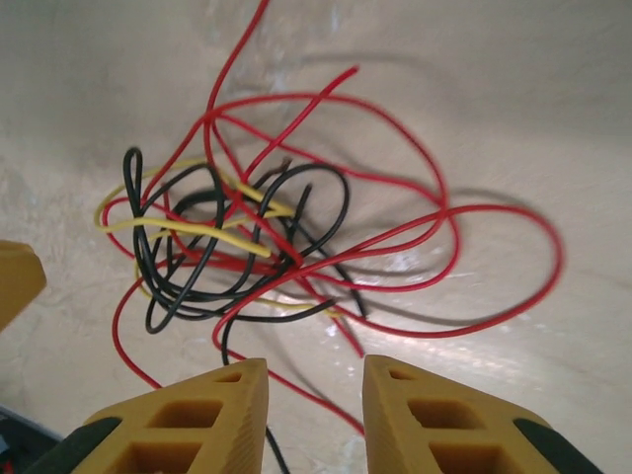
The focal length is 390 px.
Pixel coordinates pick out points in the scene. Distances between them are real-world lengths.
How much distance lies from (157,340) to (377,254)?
179 millimetres

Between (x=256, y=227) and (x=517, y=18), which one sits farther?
(x=256, y=227)

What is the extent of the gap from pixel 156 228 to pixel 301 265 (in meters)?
0.11

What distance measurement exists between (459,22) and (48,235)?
1.017 ft

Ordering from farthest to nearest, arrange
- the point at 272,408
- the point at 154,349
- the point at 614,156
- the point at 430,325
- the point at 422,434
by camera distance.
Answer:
1. the point at 154,349
2. the point at 272,408
3. the point at 430,325
4. the point at 614,156
5. the point at 422,434

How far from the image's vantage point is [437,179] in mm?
181

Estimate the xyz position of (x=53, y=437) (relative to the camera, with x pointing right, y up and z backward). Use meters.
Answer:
(-0.237, -0.185, -0.352)

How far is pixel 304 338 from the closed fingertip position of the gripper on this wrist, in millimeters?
138

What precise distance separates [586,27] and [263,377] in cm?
17.6

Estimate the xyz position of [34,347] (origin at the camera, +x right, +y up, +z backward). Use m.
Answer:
(-0.242, -0.097, -0.334)

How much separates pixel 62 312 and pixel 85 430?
29.9 centimetres

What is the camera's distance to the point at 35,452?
35.7 centimetres

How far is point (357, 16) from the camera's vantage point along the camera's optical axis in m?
0.18

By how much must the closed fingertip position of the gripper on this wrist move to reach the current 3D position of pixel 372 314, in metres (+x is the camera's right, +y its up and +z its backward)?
(0.031, -0.009, -0.116)

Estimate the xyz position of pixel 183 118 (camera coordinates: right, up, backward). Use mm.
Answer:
(-77, 69, -229)

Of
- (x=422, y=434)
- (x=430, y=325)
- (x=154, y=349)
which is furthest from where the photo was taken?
(x=154, y=349)

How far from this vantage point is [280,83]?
0.20 metres

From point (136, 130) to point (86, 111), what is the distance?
0.146 ft

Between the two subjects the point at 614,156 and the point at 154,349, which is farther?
the point at 154,349

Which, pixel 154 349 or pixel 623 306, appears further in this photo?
pixel 154 349

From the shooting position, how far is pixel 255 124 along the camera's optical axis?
212mm

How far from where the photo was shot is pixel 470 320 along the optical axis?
0.19 m

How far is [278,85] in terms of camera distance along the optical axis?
0.20 m

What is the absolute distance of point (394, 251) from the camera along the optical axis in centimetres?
18.9

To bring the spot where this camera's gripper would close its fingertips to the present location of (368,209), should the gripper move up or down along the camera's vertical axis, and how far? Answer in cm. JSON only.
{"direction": "up", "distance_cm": 4.7}

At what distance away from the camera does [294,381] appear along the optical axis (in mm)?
238

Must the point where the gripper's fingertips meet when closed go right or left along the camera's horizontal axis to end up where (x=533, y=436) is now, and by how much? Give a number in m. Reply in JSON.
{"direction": "right", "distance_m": 0.033}
